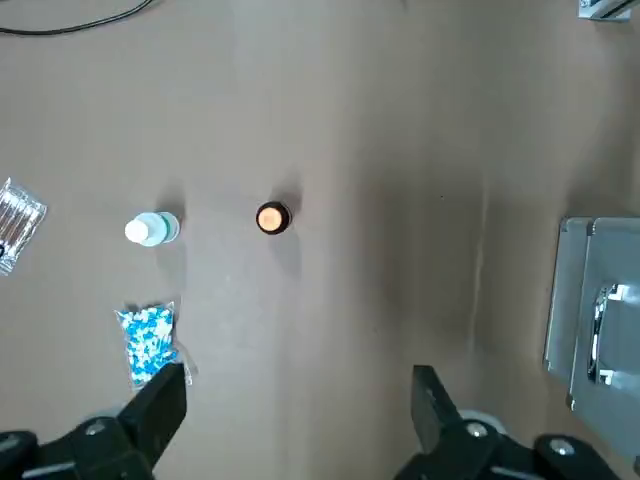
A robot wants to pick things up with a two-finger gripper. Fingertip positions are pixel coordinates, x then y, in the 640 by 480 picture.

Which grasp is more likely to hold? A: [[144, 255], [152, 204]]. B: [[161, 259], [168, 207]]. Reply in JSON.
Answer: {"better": "A", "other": "misses"}

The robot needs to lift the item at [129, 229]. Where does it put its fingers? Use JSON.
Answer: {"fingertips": [[145, 206], [152, 251]]}

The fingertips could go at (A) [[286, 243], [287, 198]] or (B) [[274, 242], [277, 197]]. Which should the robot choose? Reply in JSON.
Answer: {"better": "B", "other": "slips"}

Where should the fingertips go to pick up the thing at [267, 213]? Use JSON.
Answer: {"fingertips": [[267, 198], [279, 241]]}

